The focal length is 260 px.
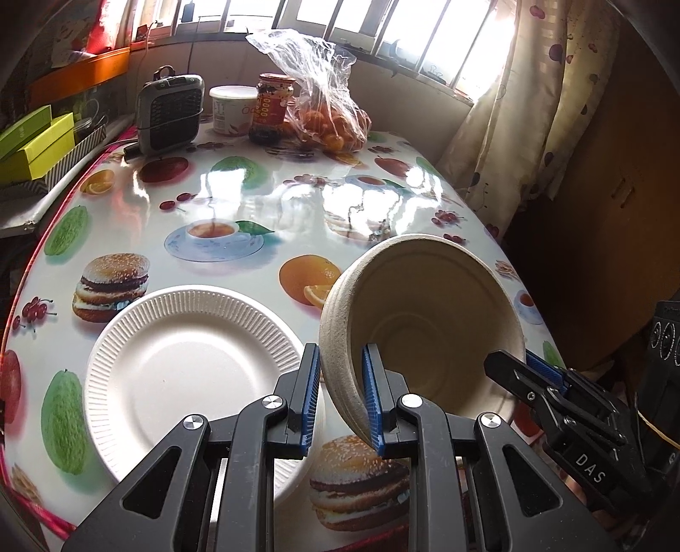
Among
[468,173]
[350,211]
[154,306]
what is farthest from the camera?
[468,173]

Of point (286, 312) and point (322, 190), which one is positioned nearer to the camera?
point (286, 312)

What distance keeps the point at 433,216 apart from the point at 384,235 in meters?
0.14

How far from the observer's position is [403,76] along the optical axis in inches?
21.73

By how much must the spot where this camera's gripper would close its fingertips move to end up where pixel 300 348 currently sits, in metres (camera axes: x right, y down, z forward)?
(-0.027, 0.012, 0.054)

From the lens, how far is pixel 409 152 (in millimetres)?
579

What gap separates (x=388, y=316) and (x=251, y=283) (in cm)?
13.3

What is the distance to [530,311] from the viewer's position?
1.092ft

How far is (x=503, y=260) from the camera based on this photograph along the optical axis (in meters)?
0.40

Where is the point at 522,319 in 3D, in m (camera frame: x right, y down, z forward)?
(0.275, 0.052, 0.317)

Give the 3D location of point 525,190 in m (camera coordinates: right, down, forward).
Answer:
(0.497, -0.252, 0.529)

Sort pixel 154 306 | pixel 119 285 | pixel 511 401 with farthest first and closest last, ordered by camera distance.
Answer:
pixel 119 285 → pixel 154 306 → pixel 511 401

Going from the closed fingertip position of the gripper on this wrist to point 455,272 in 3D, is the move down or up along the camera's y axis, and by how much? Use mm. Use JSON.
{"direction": "up", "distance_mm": 43}

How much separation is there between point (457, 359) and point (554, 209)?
1021 millimetres

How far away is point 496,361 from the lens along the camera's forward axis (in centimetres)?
13.1

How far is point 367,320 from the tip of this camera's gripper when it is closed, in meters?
0.04

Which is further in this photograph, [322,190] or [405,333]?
[322,190]

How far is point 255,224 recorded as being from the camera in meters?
0.28

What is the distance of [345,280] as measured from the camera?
122 millimetres

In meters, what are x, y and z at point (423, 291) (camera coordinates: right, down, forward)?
(0.057, 0.004, 0.170)

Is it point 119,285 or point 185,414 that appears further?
point 119,285

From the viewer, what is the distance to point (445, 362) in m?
0.17

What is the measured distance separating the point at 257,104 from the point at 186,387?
0.44m

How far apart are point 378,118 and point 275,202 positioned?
0.54 m

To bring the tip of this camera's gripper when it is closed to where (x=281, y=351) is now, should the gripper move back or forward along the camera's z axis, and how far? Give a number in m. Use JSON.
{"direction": "forward", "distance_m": 0.050}

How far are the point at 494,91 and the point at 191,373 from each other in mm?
922

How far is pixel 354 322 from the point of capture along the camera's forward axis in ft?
0.48
